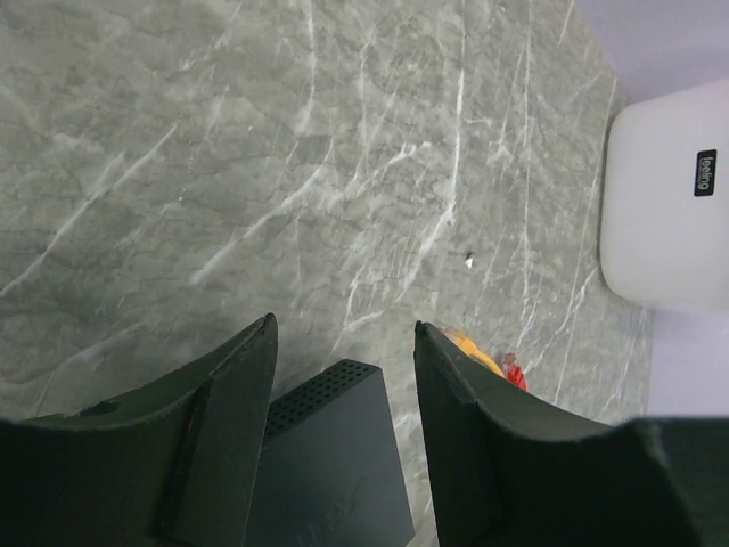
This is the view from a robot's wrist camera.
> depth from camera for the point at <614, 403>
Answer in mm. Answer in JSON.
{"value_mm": 580}
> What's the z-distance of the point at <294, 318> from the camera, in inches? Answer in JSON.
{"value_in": 8.0}
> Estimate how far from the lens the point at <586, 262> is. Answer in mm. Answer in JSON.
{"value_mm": 477}
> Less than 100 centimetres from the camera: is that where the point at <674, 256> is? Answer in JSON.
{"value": true}
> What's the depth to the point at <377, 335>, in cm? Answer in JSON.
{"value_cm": 24.3}
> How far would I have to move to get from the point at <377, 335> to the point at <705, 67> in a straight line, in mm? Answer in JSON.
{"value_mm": 540}
